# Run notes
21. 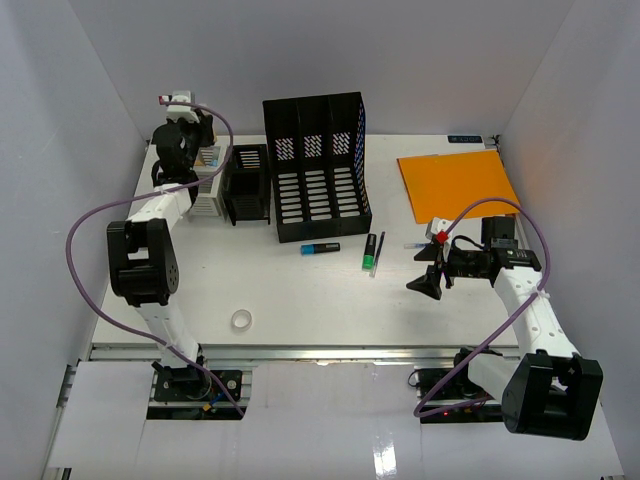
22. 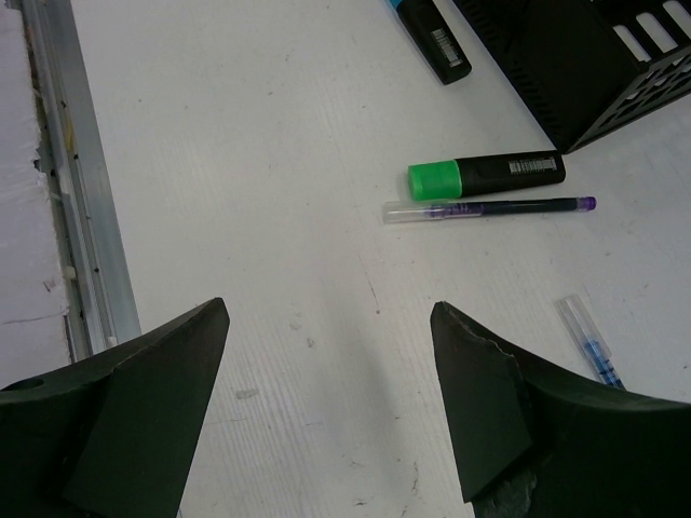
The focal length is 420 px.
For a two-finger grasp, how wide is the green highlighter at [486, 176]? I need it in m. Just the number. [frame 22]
0.025

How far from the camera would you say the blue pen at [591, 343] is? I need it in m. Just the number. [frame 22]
0.263

